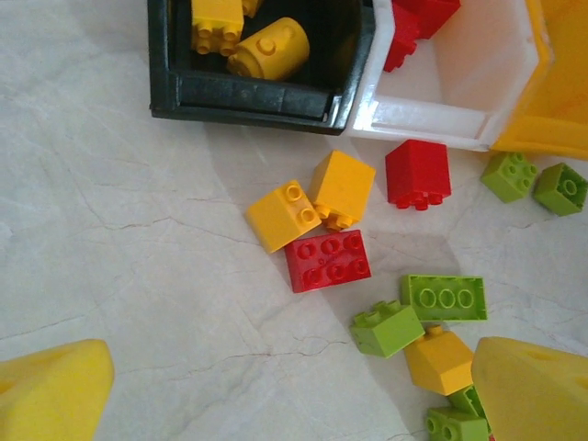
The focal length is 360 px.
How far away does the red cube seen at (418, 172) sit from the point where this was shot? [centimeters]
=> 24.5 cm
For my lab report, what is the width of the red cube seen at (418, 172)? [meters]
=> 0.044 m
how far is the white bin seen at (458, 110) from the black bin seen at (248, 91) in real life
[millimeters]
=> 148 mm
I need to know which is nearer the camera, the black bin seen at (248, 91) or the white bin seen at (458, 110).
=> the black bin
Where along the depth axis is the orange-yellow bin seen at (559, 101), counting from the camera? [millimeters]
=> 331 mm
